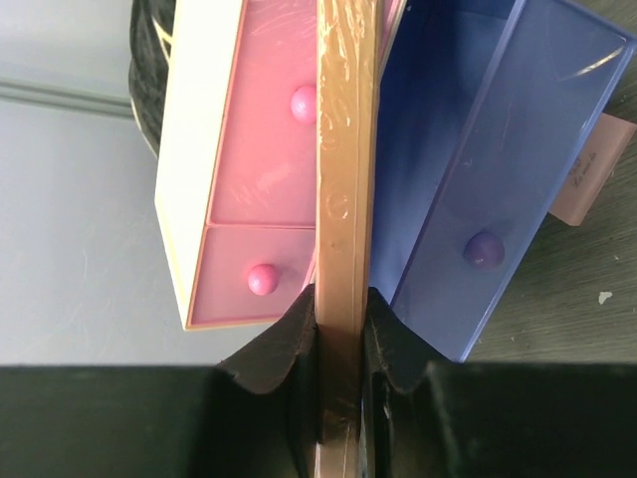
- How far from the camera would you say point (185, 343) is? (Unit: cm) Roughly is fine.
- It's roughly 78 centimeters from the lens.
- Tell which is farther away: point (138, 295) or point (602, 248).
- That's point (138, 295).
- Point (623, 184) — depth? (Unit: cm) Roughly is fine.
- 26 centimeters.
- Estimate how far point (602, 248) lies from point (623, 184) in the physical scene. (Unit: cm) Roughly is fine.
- Around 4 centimeters.
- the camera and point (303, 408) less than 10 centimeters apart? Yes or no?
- yes
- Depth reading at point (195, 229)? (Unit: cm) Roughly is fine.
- 25 centimeters.
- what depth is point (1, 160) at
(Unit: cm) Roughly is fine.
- It's 73 centimeters away.
